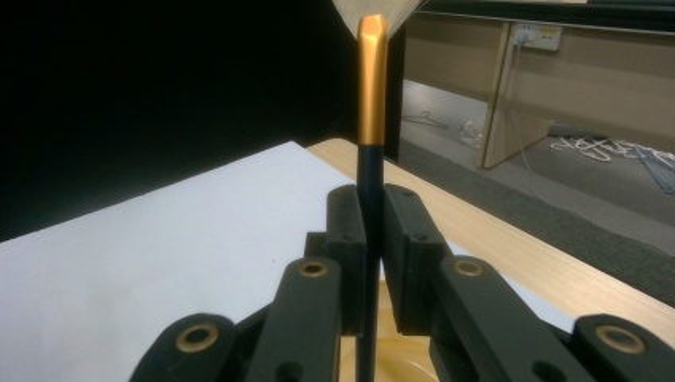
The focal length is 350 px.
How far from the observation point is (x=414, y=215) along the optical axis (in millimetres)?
86

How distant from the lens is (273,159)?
0.552m

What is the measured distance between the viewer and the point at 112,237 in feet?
1.356

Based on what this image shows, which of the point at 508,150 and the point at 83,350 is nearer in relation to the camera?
the point at 83,350

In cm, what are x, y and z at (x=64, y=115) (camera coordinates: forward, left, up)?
(58.1, 46.0, 13.0)

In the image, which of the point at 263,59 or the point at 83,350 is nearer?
the point at 83,350

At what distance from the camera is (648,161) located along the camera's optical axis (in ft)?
5.787

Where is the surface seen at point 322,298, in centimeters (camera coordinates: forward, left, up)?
(6.2, 0.2, -1.9)

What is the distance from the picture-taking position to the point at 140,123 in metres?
0.671

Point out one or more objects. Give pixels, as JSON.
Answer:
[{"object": "brush", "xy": [371, 102]}]

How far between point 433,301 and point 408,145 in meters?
2.037

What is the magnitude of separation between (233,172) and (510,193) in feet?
4.753

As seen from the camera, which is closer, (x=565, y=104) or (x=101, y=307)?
(x=101, y=307)

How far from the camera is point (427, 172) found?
1799mm

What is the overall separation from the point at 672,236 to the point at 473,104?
1394 millimetres

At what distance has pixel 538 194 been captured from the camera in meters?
1.577

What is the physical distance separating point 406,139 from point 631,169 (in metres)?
1.135

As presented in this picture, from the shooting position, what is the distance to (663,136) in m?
1.190
